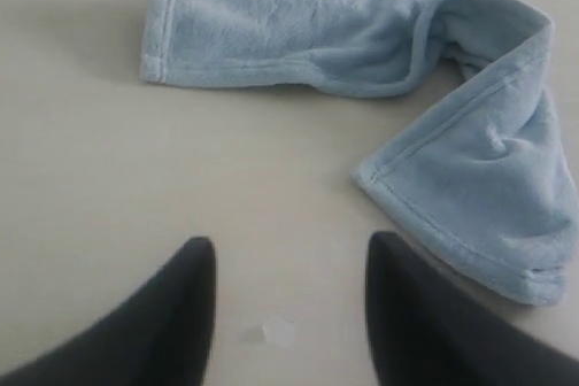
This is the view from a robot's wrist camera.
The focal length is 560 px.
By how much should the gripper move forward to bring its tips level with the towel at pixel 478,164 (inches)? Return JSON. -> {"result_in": 12.2}
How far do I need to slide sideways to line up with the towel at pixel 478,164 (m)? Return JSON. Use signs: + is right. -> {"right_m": 0.143}
